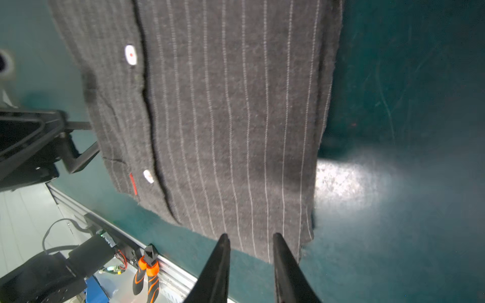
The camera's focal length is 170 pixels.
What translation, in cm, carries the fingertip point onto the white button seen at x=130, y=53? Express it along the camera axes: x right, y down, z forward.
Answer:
(-7.8, -11.1, 2.3)
